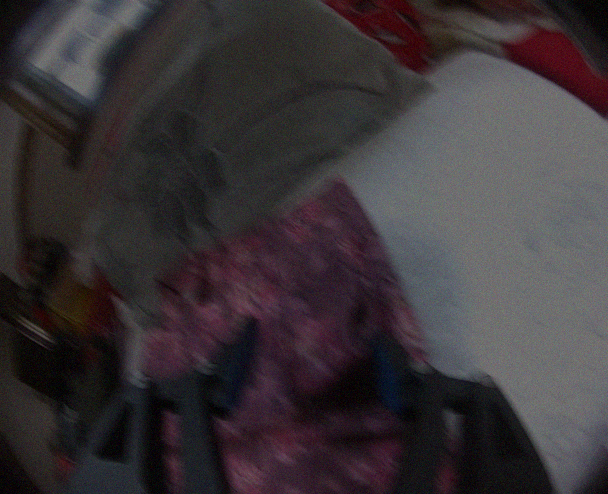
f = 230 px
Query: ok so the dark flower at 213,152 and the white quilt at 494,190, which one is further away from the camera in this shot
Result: the dark flower
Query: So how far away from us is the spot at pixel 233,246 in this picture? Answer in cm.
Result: 25.6 centimetres
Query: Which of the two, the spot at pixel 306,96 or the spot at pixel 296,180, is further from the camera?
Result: the spot at pixel 296,180
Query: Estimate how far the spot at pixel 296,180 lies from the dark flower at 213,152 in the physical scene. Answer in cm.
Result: 9.9 centimetres
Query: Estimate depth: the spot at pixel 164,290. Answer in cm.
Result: 29.7 centimetres
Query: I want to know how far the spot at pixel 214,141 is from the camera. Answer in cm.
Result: 21.7 centimetres
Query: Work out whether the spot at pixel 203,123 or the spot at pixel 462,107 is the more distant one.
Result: the spot at pixel 203,123
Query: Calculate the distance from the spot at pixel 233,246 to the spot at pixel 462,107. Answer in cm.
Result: 28.8 centimetres
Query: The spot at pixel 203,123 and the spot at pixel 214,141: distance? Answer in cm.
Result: 2.6 centimetres
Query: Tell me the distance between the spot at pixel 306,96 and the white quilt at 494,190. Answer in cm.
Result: 18.7 centimetres
